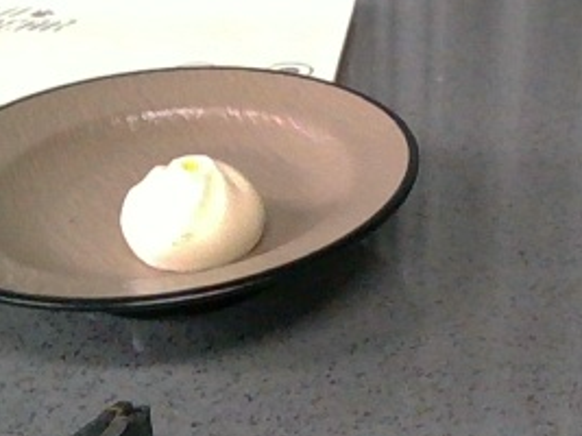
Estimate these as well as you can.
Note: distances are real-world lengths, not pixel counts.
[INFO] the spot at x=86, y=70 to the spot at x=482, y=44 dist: 29.5 cm
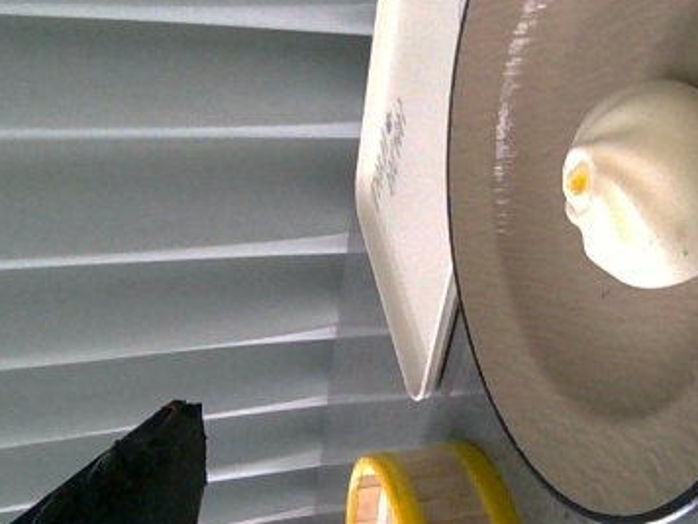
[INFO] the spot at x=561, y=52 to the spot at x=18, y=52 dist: 54.2 cm
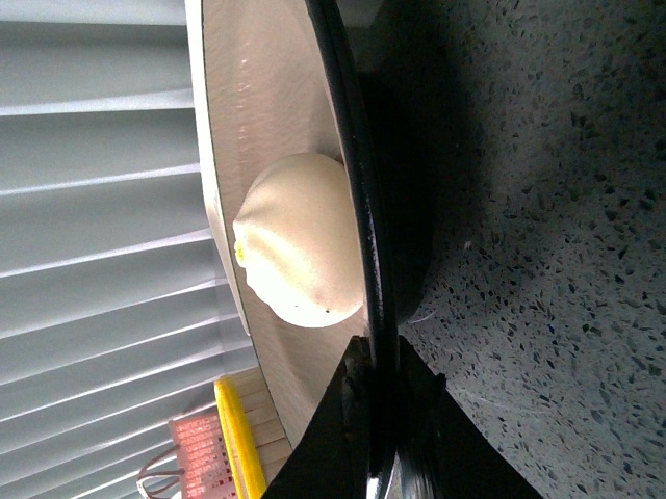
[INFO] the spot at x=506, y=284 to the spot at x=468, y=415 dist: 5.7 cm
